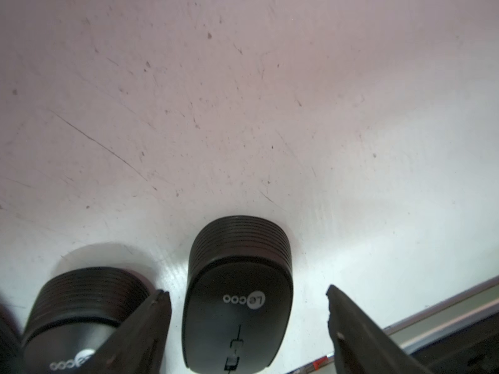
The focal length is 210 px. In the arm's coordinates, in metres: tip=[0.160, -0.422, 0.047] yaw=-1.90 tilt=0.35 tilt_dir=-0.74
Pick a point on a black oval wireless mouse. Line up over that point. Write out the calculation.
Black oval wireless mouse: at (240, 281)
Spot straight below the gripper: (243, 289)
Error right in the image ≈ -0.001 m
Error up in the image ≈ 0.004 m
Image right, in the arm's axes = (cos(yaw), sin(yaw)) = (cos(-1.90), sin(-1.90)) = (-0.323, -0.946)
Image up, in the arm's axes = (-sin(yaw), cos(yaw)) = (0.946, -0.323)
Move = error right × image right + error up × image up = -0.001 × (-0.323, -0.946) + 0.004 × (0.946, -0.323) = (0.004, 0.000) m
New position = tip + move = (0.160, -0.422) + (0.004, 0.000) = (0.164, -0.422) m
Length of the move = √(0.004² + 0.000²) = 0.004 m
Already lined up (within 0.02 m)? 0.004 < 0.02, so yes
